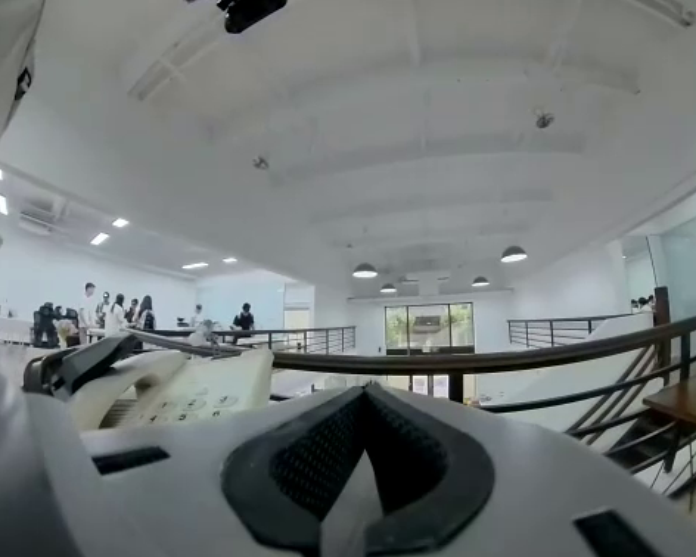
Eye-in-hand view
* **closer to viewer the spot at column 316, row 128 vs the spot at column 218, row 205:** the spot at column 316, row 128
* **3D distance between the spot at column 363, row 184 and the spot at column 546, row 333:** 5.64 meters
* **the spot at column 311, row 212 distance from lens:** 4.81 meters
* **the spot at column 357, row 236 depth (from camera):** 5.71 meters
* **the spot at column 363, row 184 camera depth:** 3.90 meters
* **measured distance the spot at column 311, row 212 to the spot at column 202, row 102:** 3.01 meters
